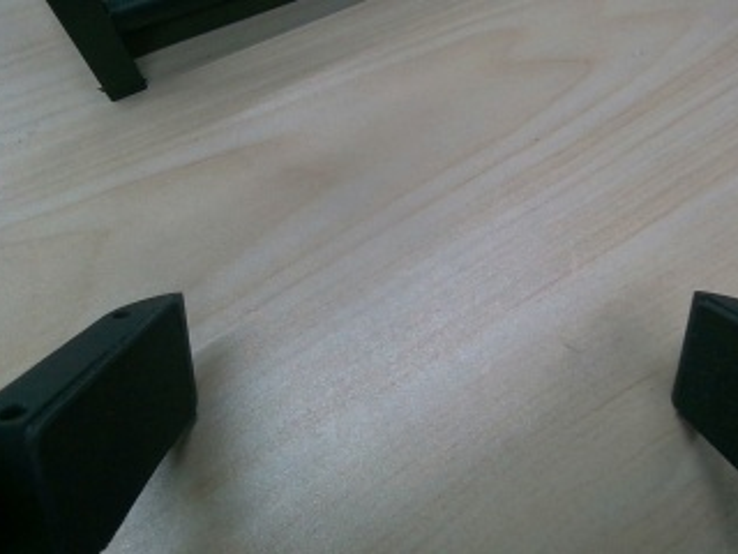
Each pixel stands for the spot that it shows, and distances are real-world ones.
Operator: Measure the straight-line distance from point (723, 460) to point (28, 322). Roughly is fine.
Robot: About 0.16 meters.
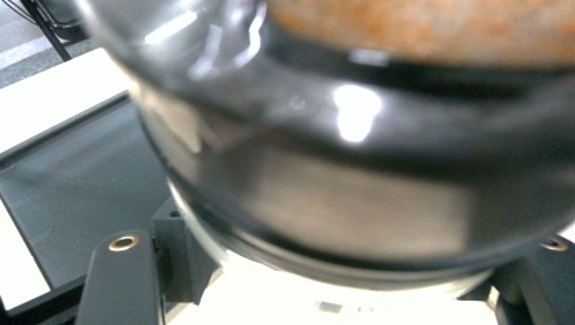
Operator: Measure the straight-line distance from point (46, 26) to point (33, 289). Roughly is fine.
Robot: About 1.47 meters.
